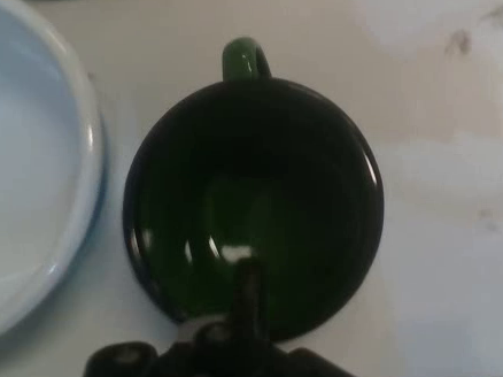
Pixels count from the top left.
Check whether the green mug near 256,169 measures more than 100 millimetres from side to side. no
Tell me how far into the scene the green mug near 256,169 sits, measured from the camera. Roughly 25.7 centimetres from the viewpoint.
